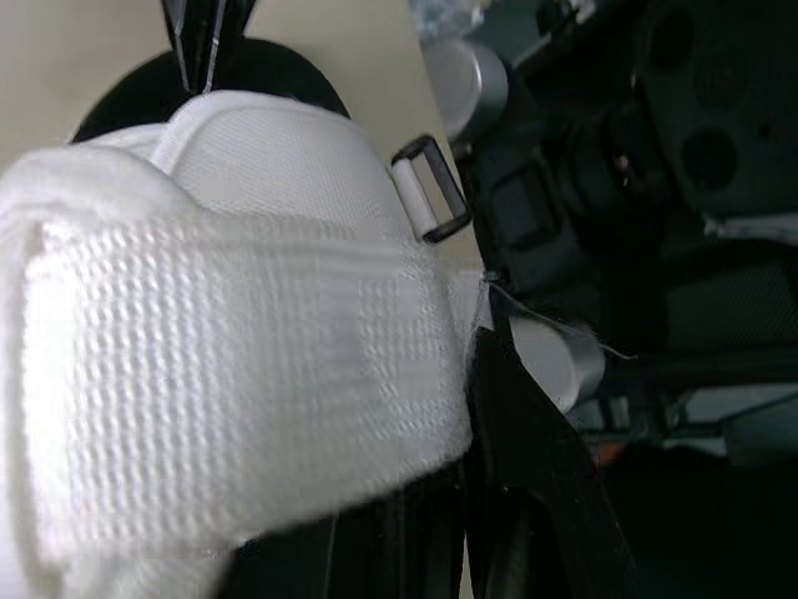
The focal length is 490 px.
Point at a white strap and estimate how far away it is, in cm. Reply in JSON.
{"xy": [240, 377], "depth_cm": 5.2}
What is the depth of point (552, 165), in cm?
33.4
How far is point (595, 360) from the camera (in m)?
0.385
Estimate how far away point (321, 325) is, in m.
0.056
